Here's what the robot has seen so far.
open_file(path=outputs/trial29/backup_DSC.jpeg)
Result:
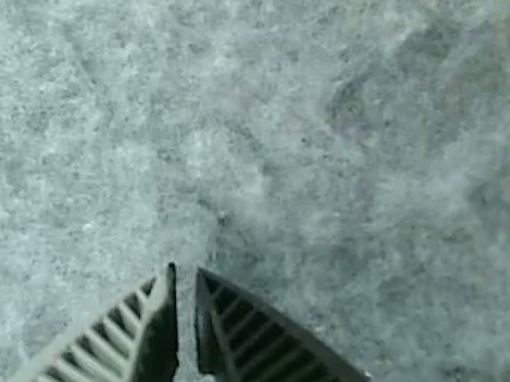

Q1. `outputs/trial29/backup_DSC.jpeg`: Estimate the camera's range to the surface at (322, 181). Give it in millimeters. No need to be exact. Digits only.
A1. 148

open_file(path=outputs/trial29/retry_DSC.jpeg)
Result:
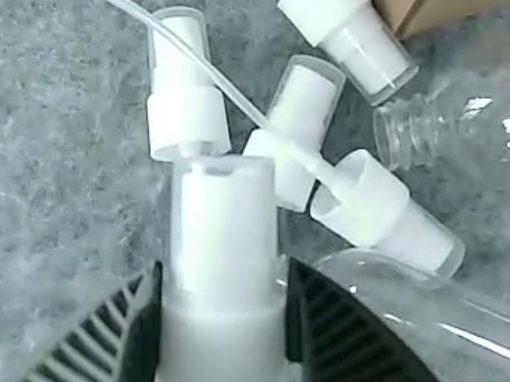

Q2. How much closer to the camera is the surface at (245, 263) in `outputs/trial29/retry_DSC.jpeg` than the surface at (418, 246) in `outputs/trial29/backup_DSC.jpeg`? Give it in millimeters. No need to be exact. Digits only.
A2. 21

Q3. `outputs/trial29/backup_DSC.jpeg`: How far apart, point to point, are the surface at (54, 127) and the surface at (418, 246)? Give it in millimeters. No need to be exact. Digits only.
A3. 85

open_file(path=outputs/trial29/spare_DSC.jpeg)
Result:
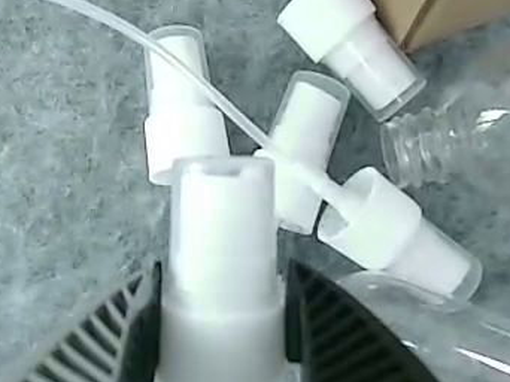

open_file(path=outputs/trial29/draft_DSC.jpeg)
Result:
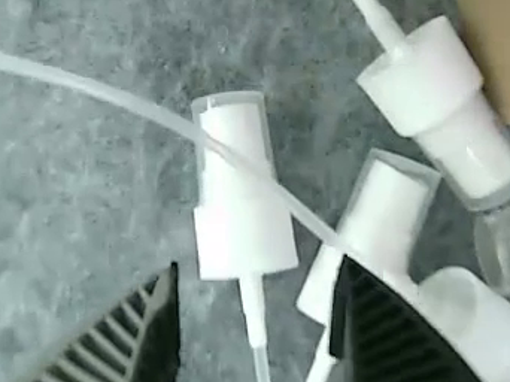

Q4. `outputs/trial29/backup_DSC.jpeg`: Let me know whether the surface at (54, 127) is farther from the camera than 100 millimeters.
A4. Yes.

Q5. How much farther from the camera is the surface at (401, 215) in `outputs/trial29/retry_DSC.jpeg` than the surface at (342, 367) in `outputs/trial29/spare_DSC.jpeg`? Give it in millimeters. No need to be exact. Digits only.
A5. 66

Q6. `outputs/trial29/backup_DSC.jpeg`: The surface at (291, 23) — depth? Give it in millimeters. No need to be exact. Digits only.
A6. 157

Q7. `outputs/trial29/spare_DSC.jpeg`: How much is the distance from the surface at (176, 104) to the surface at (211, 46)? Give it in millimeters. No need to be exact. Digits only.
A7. 25

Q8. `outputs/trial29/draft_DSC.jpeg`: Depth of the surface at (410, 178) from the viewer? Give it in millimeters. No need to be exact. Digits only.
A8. 145

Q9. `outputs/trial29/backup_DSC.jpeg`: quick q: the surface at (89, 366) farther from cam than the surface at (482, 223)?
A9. No.

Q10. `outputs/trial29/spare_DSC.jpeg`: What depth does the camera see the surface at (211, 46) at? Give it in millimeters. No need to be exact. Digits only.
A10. 188

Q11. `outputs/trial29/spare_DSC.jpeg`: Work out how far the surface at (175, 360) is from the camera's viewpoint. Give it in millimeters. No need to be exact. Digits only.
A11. 125

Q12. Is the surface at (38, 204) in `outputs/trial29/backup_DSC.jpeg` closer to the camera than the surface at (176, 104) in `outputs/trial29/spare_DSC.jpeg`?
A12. Yes.

